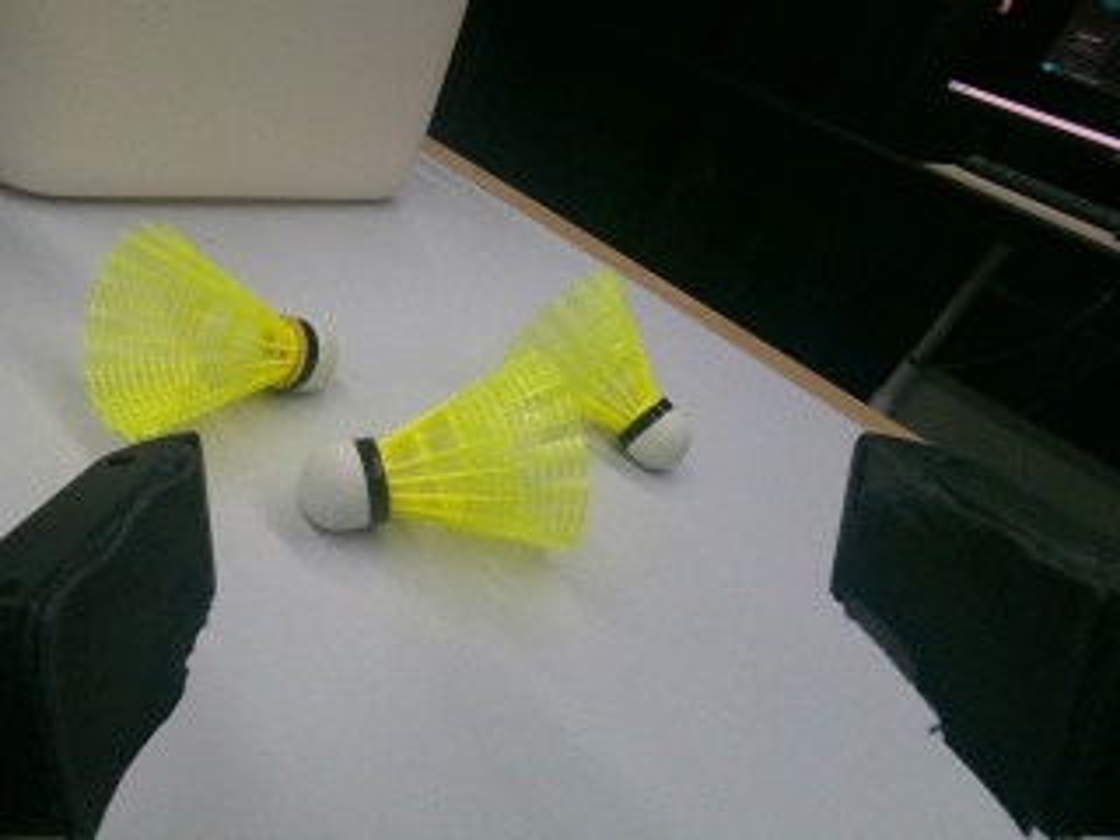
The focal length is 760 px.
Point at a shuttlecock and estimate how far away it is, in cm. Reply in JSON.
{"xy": [481, 467], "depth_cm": 22.0}
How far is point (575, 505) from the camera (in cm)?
22.4
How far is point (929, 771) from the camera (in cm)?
23.0
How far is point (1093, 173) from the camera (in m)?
1.307
